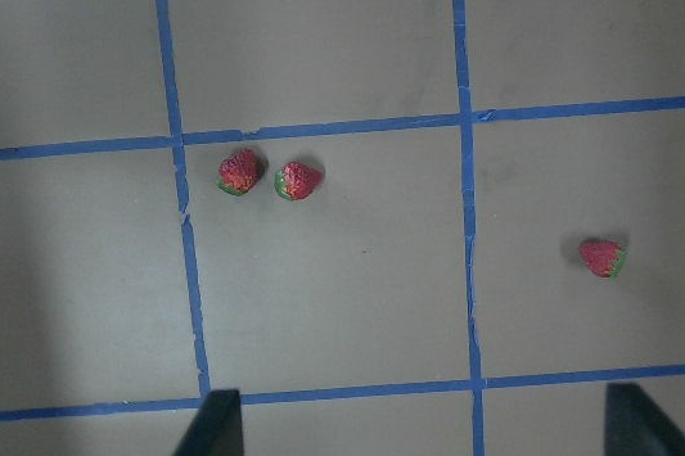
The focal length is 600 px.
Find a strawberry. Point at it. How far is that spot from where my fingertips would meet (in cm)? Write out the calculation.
Where the fingertips would meet: at (419, 400), depth ≈ 16.0 cm
Strawberry: at (605, 257), depth ≈ 49.1 cm
Forward = object depth − fingertip depth = 49.1 − 16.0 = 33.1 cm
Right of the fingertips ≈ 17.8 cm
Down from the fingertips ≈ 0.1 cm
Total distance = √(forward² + right² + down²) = √(33.1² + 17.8² + 0.1²) = 37.6 cm
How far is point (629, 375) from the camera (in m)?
0.53
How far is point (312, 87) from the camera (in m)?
0.50
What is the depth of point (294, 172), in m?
0.48
